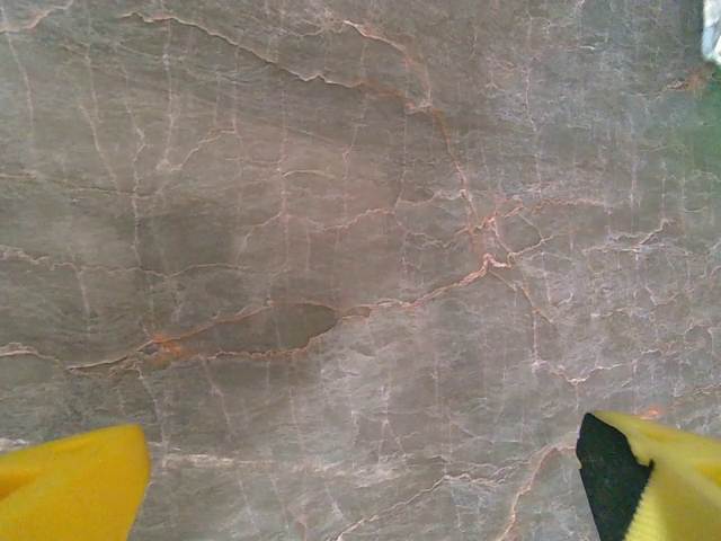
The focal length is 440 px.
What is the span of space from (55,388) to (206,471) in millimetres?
53

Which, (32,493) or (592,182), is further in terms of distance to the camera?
(592,182)

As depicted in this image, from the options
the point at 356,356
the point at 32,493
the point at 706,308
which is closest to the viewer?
the point at 32,493

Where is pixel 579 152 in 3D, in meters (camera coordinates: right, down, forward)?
(0.099, -0.052, 0.194)

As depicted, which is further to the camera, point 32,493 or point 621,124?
point 621,124

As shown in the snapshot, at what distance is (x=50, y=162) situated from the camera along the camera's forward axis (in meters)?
0.12

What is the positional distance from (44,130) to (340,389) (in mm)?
123

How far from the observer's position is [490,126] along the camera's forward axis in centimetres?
17.6

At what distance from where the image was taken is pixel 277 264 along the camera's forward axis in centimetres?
15.0

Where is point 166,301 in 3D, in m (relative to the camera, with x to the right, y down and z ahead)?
(-0.059, 0.009, 0.138)

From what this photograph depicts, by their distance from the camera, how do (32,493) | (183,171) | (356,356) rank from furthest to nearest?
(356,356) → (183,171) → (32,493)

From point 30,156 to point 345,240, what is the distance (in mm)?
97

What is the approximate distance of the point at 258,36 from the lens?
0.467 feet

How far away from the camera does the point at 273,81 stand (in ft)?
0.48

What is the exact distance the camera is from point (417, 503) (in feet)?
0.58

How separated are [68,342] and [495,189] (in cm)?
15.9

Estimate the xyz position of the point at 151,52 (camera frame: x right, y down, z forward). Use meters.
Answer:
(-0.061, -0.066, 0.132)

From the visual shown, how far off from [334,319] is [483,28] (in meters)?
0.13

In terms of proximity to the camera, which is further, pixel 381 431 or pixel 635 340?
pixel 635 340

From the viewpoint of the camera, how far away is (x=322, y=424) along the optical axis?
0.525ft

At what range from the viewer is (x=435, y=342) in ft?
0.57

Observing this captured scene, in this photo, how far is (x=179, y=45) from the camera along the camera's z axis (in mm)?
134

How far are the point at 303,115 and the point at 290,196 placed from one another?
28 mm
